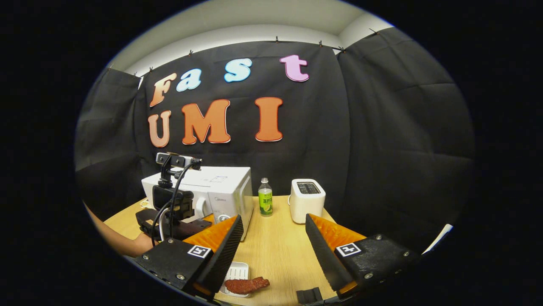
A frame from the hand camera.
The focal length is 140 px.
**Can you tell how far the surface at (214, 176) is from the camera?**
45 cm

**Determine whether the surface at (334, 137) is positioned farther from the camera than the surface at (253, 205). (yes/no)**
Yes

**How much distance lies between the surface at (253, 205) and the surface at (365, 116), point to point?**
84 cm

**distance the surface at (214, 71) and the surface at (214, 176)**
77 cm

